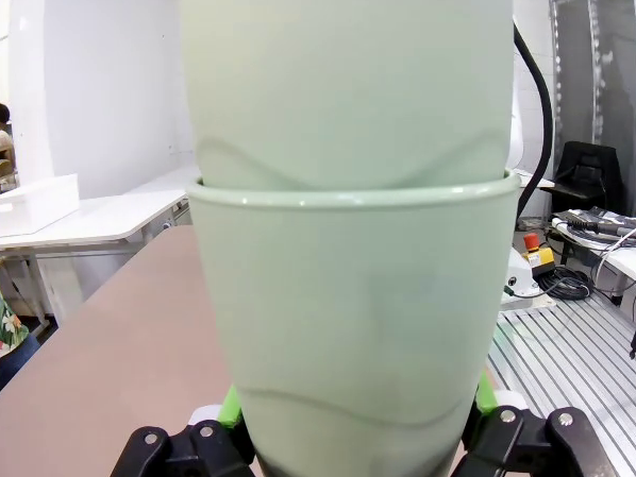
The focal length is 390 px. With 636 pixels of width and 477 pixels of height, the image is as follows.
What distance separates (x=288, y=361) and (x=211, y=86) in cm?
5.5

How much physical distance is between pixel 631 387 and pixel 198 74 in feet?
2.469

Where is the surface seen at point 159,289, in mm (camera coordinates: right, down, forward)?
(-276, 87, 629)

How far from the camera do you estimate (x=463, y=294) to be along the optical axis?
0.070m

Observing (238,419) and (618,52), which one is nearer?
(238,419)

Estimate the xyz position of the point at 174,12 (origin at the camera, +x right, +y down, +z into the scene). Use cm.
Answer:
(-138.2, -220.4, 311.8)

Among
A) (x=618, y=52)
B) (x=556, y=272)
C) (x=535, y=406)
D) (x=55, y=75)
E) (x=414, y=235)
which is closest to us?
(x=414, y=235)

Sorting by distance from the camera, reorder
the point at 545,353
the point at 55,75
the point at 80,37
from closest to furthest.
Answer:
the point at 545,353 < the point at 55,75 < the point at 80,37

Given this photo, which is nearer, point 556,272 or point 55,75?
point 556,272

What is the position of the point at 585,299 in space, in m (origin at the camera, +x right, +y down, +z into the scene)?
(0.646, 0.141, 0.768)

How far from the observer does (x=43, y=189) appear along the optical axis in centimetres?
112.7

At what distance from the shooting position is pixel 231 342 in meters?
0.084

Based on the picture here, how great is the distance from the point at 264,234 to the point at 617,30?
359.9cm

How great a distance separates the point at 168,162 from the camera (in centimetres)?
317.5

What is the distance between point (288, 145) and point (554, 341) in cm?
77.2

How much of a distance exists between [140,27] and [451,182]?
10.581 ft

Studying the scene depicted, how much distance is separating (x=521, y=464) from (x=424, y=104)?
0.092 m

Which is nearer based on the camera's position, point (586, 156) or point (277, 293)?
point (277, 293)

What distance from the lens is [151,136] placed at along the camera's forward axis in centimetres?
279.3

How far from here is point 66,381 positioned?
383 mm

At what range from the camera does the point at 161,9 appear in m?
2.809

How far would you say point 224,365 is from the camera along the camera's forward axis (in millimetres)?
432

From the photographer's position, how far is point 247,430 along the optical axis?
10.1cm
